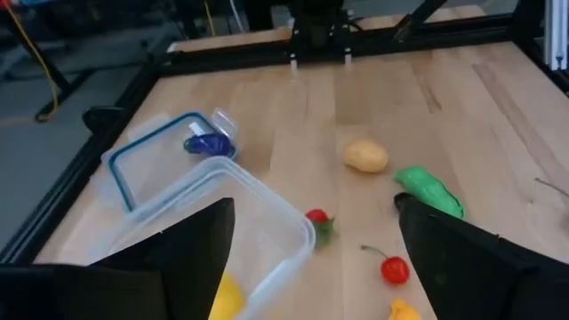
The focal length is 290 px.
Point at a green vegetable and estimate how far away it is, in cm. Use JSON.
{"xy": [423, 186], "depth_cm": 31.4}
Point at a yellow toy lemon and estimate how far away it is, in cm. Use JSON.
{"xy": [229, 298], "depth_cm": 24.4}
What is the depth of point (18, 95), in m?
2.514
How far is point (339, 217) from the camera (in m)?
0.330
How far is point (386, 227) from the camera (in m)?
0.313
